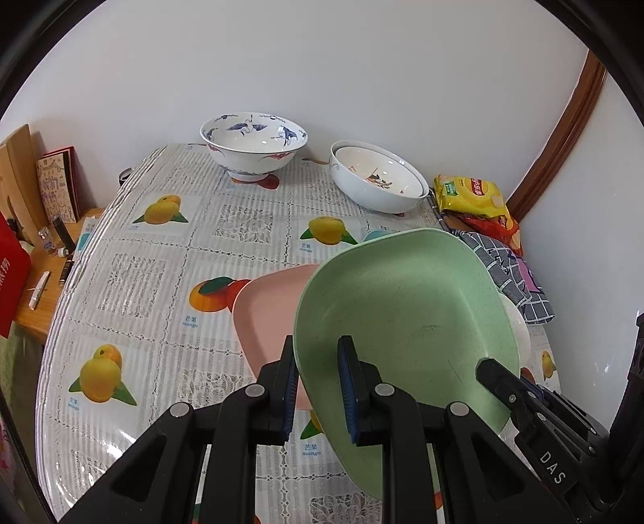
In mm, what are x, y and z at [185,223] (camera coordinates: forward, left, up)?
(298, 180, 78)

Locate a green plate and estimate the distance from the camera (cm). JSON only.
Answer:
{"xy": [407, 318], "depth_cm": 14.5}

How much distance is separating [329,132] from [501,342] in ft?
1.59

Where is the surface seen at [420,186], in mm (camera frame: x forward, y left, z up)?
(426, -199, 182)

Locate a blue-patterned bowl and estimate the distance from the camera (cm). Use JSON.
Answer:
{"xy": [253, 141], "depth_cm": 41.4}

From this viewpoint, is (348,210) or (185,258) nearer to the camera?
(185,258)

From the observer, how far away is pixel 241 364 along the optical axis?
22.2cm

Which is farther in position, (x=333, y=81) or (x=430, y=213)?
(x=430, y=213)

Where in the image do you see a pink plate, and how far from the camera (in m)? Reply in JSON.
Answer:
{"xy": [269, 315], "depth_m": 0.254}

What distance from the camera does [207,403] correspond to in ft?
0.63

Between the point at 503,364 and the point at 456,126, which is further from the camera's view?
the point at 456,126

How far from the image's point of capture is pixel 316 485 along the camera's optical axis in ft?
0.56

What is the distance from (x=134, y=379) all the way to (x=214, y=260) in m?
0.17

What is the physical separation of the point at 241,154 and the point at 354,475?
1.190 feet

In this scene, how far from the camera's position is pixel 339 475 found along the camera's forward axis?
17.9cm

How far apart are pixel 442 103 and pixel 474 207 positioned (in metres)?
0.25

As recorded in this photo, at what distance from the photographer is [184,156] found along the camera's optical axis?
38.7cm

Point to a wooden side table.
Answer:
(51,294)

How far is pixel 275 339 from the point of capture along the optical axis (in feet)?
0.80

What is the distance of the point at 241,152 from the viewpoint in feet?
0.97

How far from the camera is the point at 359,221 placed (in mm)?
384
